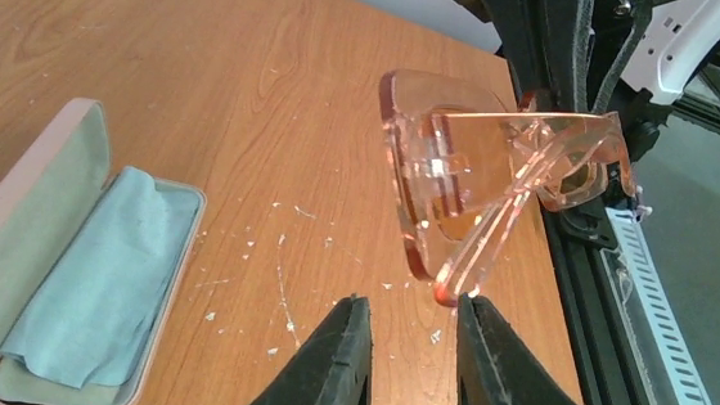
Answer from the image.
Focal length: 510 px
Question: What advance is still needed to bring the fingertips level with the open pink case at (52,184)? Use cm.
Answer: 17.0 cm

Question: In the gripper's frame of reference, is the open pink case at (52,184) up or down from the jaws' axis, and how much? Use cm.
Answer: 6.5 cm down

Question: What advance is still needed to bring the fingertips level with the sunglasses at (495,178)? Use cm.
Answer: 3.1 cm

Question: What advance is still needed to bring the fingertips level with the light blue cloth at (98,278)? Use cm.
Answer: 16.9 cm

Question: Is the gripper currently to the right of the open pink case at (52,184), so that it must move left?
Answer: yep

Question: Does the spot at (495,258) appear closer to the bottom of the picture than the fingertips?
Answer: nope

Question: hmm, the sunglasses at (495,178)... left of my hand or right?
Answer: right

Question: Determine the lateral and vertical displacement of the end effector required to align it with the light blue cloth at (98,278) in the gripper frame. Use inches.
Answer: 7.6 in to the left / 5.1 in down

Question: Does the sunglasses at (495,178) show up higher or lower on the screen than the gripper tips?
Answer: higher

